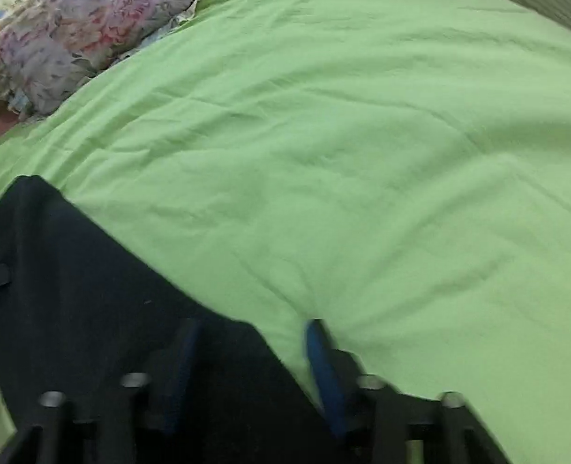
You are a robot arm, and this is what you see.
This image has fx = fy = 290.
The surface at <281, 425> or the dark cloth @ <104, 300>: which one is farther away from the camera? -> dark cloth @ <104, 300>
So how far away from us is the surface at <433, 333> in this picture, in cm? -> 9.0
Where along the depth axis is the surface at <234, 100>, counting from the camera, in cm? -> 18.0
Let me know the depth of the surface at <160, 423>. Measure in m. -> 0.060
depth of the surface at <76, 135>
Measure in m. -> 0.244
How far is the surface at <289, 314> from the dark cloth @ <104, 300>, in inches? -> 3.7
